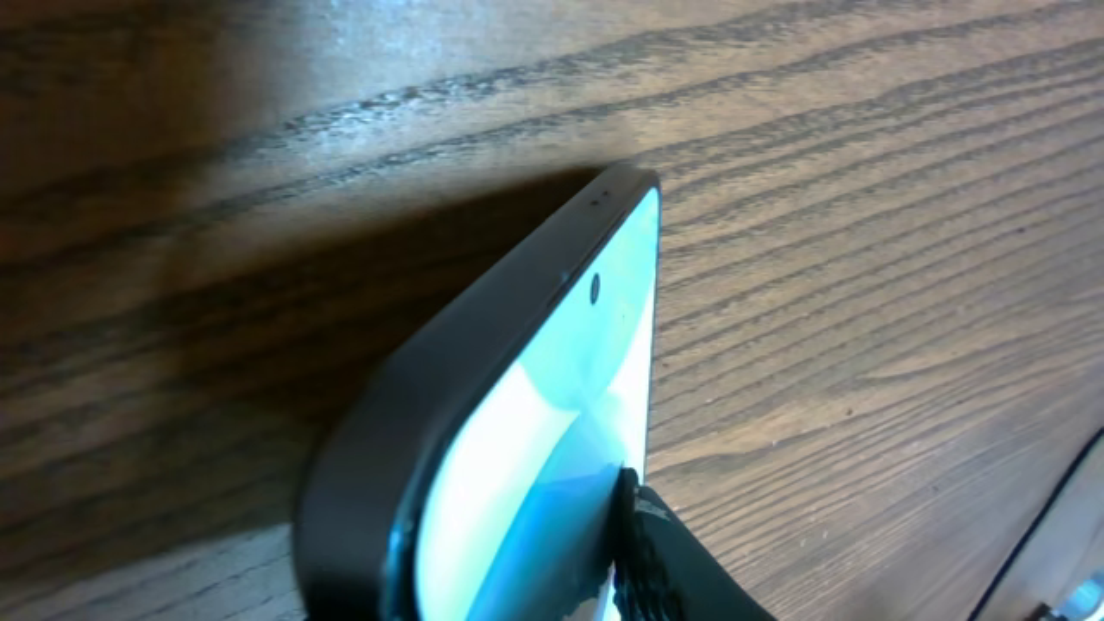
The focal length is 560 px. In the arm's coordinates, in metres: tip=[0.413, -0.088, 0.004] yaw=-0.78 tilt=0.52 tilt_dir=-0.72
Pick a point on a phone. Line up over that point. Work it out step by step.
Phone: pixel (485, 442)
Going straight down, the gripper lands at: (547, 509)
Gap right in the image: about -0.020 m
Gap up in the image: about 0.037 m
Image right, in the arm's axes = (cos(yaw), sin(yaw)) = (cos(-0.78), sin(-0.78)) = (0.711, -0.703)
Image up, in the arm's axes = (-sin(yaw), cos(yaw)) = (0.703, 0.711)
Move = gap right * image right + gap up * image up = -0.020 * (0.711, -0.703) + 0.037 * (0.703, 0.711) = (0.012, 0.040) m
Goal = tip + move = (0.413, -0.088) + (0.012, 0.040) = (0.425, -0.048) m
Distance to move = sqrt(0.012^2 + 0.040^2) = 0.042 m
Lined up before moving (within 0.02 m)? 0.042 >= 0.02, so no
